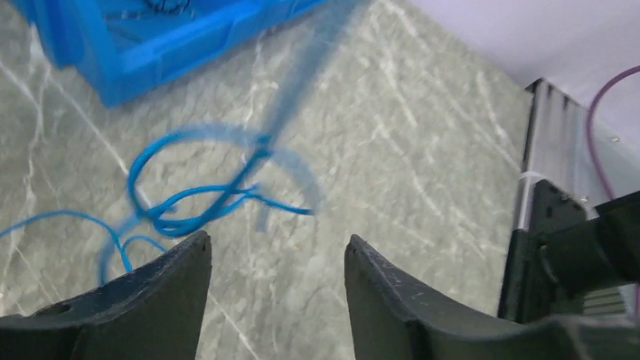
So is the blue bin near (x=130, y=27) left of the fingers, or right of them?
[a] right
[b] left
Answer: b
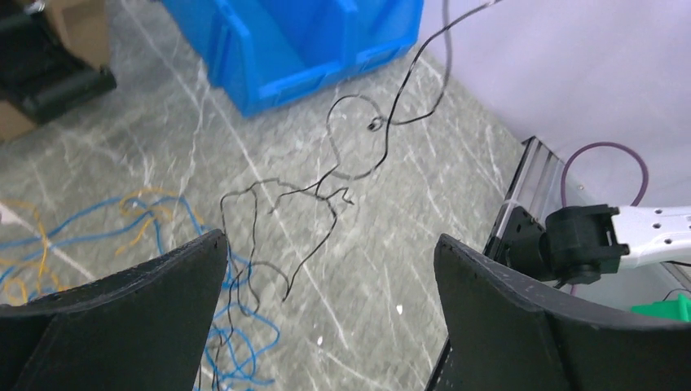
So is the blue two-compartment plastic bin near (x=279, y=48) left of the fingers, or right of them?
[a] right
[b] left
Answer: b
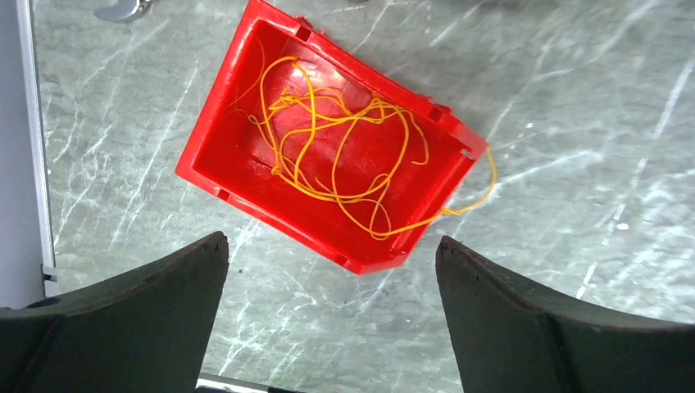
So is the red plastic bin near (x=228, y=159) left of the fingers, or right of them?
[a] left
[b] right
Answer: a
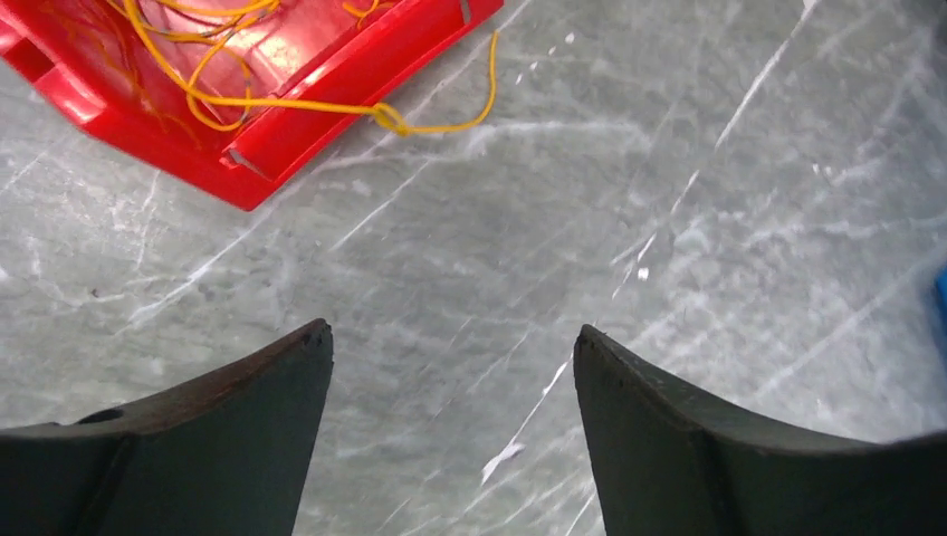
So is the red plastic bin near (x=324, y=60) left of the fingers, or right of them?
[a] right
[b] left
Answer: b
